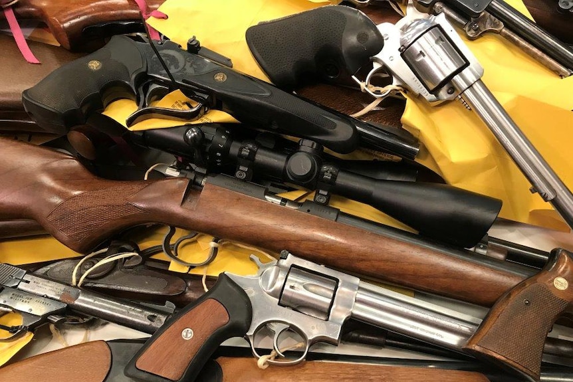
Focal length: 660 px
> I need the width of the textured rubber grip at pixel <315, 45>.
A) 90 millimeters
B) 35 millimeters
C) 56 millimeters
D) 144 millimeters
C
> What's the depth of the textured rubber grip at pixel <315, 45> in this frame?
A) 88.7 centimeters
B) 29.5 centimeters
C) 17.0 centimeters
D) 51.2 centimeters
D
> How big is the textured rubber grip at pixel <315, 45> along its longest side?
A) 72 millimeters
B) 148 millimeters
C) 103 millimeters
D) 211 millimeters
C
